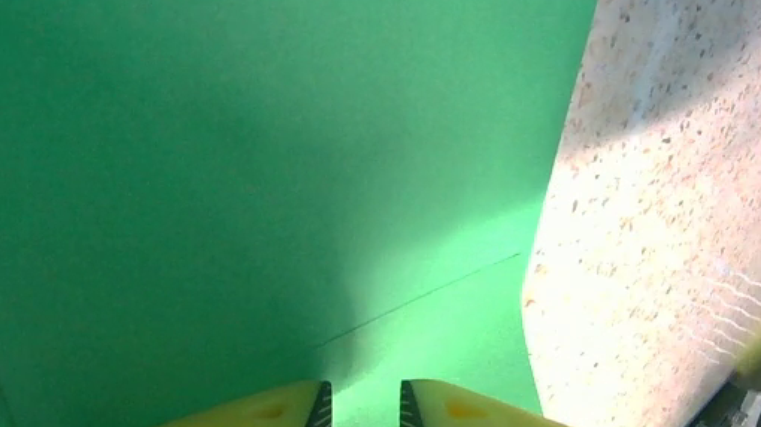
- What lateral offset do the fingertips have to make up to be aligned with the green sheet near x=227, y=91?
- Maybe 15 mm left.
